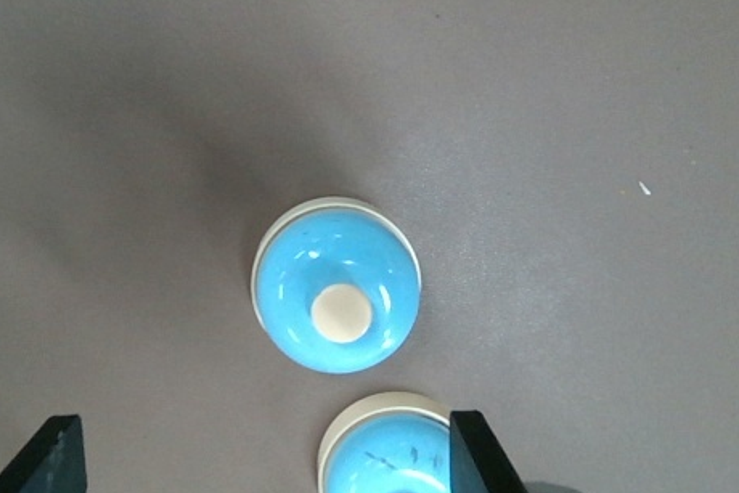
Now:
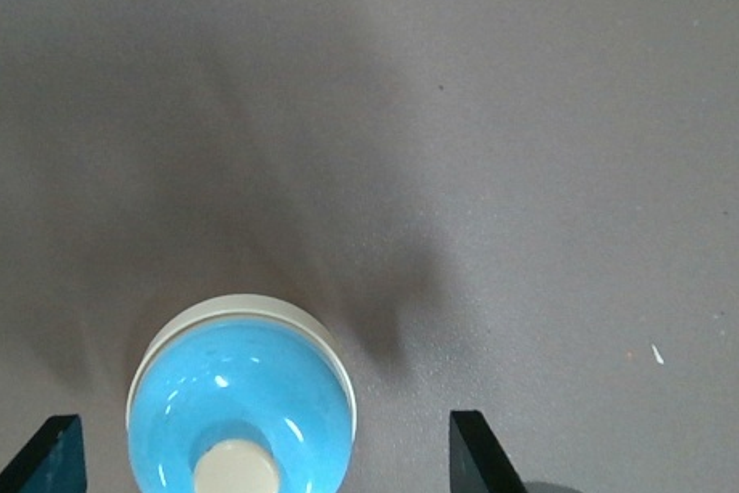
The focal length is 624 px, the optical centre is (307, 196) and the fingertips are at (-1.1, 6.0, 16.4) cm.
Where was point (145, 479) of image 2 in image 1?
[275, 332]
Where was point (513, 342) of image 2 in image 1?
[529, 199]
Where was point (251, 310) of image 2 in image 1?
[327, 205]
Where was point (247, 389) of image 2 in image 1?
[334, 254]
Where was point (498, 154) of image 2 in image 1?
[491, 58]
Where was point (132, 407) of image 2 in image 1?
[256, 286]
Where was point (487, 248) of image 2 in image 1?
[496, 130]
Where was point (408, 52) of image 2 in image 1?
out of view
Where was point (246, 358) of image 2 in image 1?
[330, 236]
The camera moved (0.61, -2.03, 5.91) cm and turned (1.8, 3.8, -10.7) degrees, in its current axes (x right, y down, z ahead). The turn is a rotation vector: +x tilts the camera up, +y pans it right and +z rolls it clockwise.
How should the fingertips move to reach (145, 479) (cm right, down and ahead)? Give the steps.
Same point in image 1: (275, 332)
Lens distortion: small
Without the rotation = (275, 332) rotated by (-1.8, -3.8, 10.7) degrees = (206, 341)
Parallax in y = 341 − 479 = -138 px
Pixels from centre = 341 − 196 = 145 px
Depth = (focal length × move down − pixels from centre × move ahead) / parallax = (624 × (-2.03) − 145 × 5.91) / (-138) = (-1266.72 − 856.95) / (-138) = -2123.67 / (-138) = 15.4 cm
Right of the camera = (x − centre x) × depth / focal length = (145 − 307) × 15.4 / 624 = -4.0 cm
Down from the camera = (y − centre y) × depth / focal length = (479 − 196) × 15.4 / 624 = 7.0 cm
Offset = (right, down, depth) − fingertips = (-4.0, 7.0, 15.4) − (-1.1, 6.0, 16.4) = (-2.9, 1.0, -1.0) cm
If I closed now, would that point be between the fingertips? maybe
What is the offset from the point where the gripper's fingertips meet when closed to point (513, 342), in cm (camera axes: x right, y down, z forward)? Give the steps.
Same point in image 1: (529, 199)
Lens distortion: small
Without the rotation = (529, 199) rotated by (-1.8, -3.8, 10.7) degrees = (478, 255)
Parallax in y = 255 − 342 = -87 px
Pixels from centre = 255 − 196 = 59 px
Depth = (focal length × move down − pixels from centre × move ahead) / parallax = (624 × (-2.03) − 59 × 5.91) / (-87) = (-1266.72 − 348.69) / (-87) = -1615.41 / (-87) = 18.6 cm
Right of the camera = (x − centre x) × depth / focal length = (513 − 307) × 18.6 / 624 = 6.1 cm
Down from the camera = (y − centre y) × depth / focal length = (342 − 196) × 18.6 / 624 = 4.4 cm
Offset = (right, down, depth) − fingertips = (6.1, 4.4, 18.6) − (-1.1, 6.0, 16.4) = (7.2, -1.6, 2.2) cm
If I closed now, would that point be between the fingertips? no
